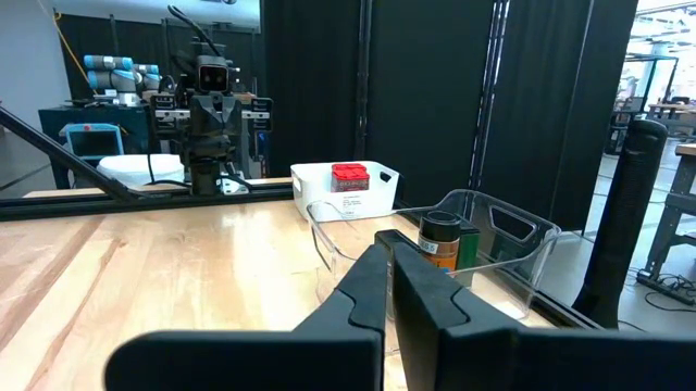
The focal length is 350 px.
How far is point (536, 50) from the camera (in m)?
1.64
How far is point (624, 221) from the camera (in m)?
1.43
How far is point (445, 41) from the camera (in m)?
1.46
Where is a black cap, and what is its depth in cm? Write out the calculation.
Pixel: (440, 222)
Opposite edges: (420, 224), (459, 227)
Size in pixels = √((459 - 420)² + (227 - 224)²) = 39 px
Real size ≈ 4.1 cm
Depth = focal length × real size / size in pixels = 350 × 4.1 / 39 = 36.8 cm
